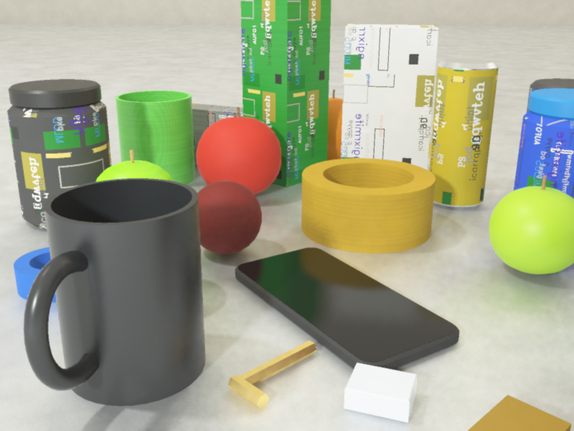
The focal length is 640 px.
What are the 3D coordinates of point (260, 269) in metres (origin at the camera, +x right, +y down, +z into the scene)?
(-0.019, 0.038, 0.450)

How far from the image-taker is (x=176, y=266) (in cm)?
30.5

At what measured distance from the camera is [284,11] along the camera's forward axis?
0.604m

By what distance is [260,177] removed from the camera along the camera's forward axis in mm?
599

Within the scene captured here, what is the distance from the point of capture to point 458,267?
0.474m

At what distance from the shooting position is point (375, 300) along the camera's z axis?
405 mm

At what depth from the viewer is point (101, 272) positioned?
29.1 centimetres

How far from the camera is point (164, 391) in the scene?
0.320m

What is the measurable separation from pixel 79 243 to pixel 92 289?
0.075ft

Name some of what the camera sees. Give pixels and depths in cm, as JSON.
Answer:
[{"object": "can", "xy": [462, 131], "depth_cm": 56.9}, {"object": "block", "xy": [381, 392], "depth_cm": 30.6}, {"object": "phone", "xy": [347, 309], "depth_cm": 39.4}]

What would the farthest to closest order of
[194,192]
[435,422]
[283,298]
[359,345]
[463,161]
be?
[463,161] → [283,298] → [359,345] → [194,192] → [435,422]

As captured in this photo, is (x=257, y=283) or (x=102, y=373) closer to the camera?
(x=102, y=373)

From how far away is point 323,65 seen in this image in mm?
658

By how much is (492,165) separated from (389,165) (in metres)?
0.239

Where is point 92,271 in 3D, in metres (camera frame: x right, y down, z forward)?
(-0.089, 0.025, 0.291)

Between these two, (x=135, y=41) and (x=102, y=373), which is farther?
(x=135, y=41)

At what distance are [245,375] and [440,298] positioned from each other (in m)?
0.160

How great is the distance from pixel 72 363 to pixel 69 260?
2.68 inches
